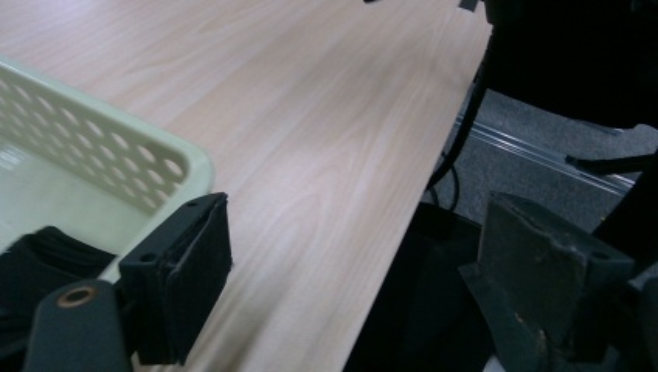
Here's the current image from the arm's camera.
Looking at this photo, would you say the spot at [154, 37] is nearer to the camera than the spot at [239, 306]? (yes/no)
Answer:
No.
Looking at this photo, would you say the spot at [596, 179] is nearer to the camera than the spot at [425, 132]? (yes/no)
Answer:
No.
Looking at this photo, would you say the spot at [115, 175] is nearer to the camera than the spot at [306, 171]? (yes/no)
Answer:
Yes.
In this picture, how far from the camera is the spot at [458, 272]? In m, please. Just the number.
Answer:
0.311
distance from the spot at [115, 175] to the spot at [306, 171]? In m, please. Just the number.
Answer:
0.116
